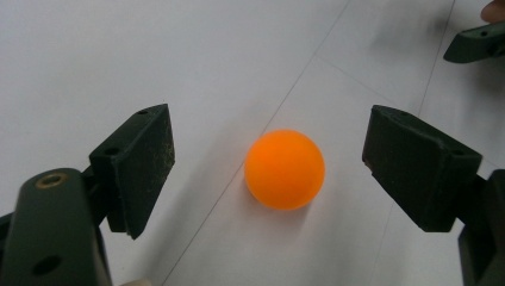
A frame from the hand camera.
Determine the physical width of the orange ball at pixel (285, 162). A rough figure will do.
The orange ball at pixel (285, 162) is approximately 0.04 m in width.

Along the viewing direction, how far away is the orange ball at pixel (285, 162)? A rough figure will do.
The distance between the lens and the orange ball at pixel (285, 162) is 0.11 m.

